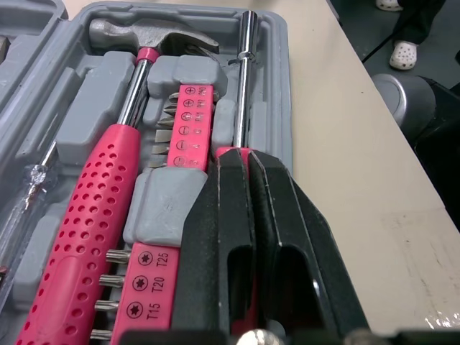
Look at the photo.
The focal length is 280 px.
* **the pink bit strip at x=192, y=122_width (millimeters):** 16
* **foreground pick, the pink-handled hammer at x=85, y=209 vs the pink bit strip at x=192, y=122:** pink-handled hammer
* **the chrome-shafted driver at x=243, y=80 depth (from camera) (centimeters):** 13
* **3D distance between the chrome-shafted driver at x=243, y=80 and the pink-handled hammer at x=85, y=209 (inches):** 3
